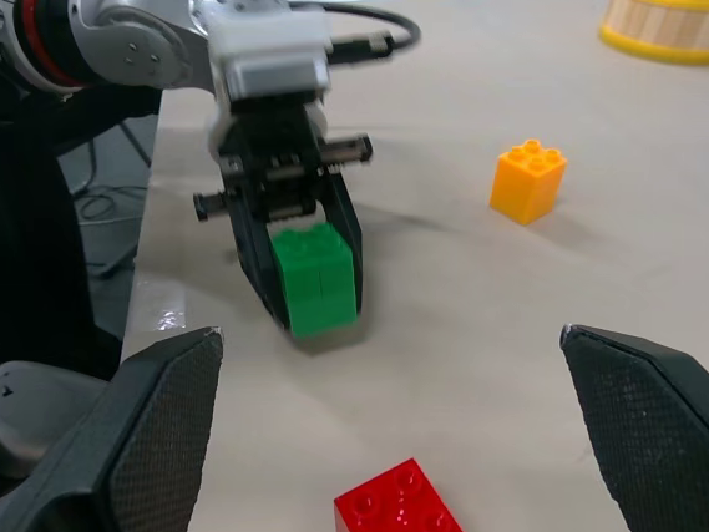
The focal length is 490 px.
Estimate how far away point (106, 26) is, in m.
0.243
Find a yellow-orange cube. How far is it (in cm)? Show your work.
Position in the image: (531, 170)
Endpoints: (514, 219), (539, 140)
Span in pixels = sqrt((539 - 514)**2 + (219 - 140)**2) = 83 px
Real span ~ 4.9 cm
Distance from the camera = focal length * real span / span in pixels = 490 * 4.9 / 83 = 28.9 cm
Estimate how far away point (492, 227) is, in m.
0.308
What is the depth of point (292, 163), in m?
0.233
